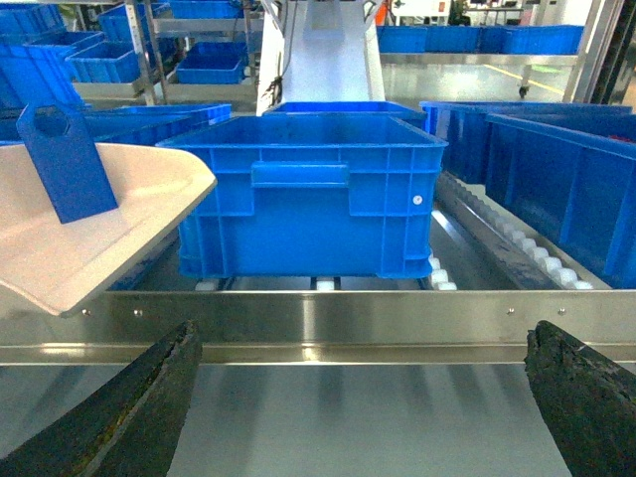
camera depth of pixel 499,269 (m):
0.550
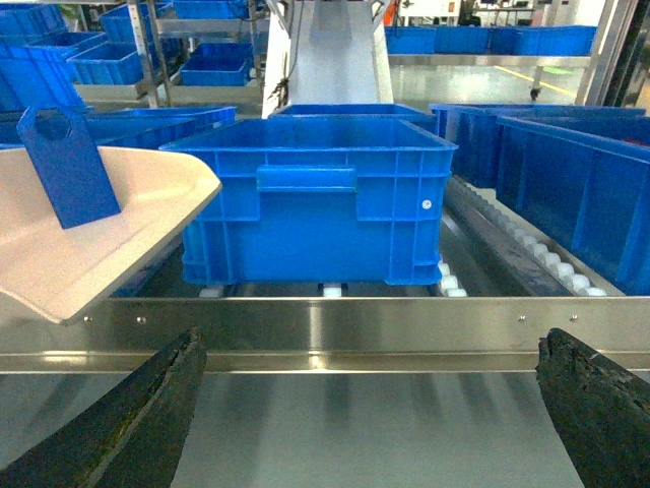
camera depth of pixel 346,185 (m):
0.431
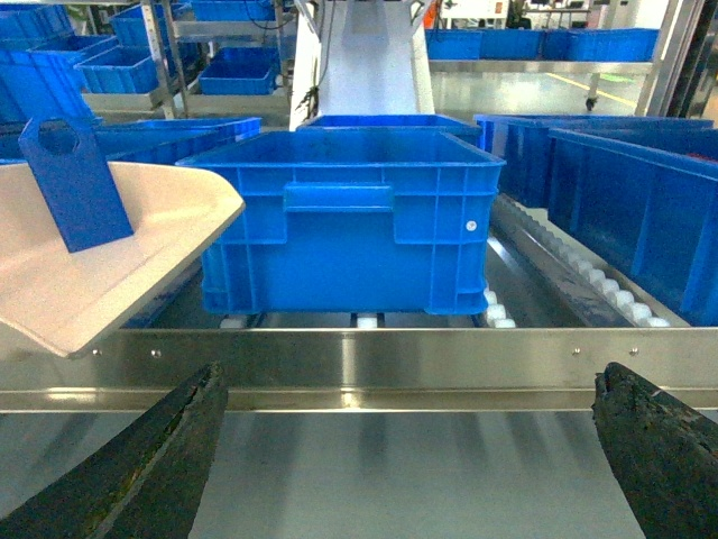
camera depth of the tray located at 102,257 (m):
0.330
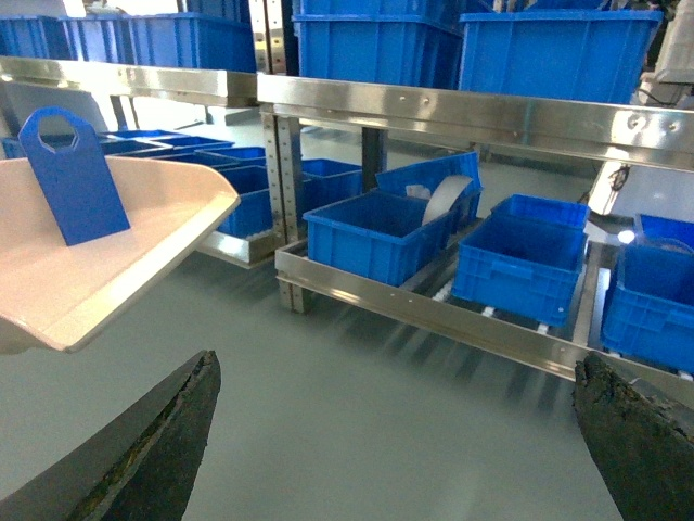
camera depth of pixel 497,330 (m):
1.117
